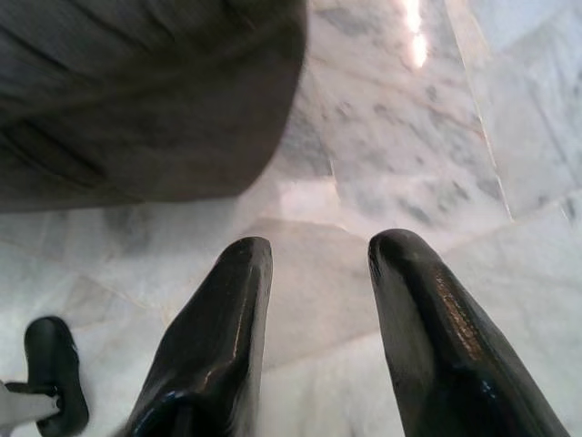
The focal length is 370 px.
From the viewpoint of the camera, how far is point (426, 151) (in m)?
0.694

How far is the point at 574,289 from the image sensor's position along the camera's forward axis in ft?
2.176

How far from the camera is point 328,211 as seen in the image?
0.660 m

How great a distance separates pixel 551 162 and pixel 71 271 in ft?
2.994

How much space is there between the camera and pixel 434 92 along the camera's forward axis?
722 mm

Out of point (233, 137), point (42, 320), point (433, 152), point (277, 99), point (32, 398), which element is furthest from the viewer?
point (433, 152)

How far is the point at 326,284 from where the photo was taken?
0.639 metres

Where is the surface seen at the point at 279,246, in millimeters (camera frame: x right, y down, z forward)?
(-18, 55, 646)

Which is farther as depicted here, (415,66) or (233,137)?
(415,66)

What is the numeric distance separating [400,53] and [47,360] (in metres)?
0.847

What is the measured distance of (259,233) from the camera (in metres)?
0.648

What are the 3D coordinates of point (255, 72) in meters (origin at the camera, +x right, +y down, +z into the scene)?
(-0.024, -0.098, 0.249)

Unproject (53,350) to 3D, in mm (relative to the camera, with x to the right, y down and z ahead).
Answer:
(-384, 220, 589)

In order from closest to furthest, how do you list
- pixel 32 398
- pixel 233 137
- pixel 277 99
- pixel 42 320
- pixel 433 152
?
pixel 277 99 → pixel 233 137 → pixel 32 398 → pixel 42 320 → pixel 433 152

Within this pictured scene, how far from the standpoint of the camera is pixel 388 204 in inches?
26.31

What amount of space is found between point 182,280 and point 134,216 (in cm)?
14.3

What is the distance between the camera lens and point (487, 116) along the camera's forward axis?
0.724m

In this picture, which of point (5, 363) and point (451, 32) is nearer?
point (5, 363)

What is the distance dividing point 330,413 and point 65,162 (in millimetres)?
542

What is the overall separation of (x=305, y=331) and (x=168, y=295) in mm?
242

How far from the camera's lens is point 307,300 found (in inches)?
24.92

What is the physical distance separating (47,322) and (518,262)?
2.718ft

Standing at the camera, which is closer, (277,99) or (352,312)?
(277,99)
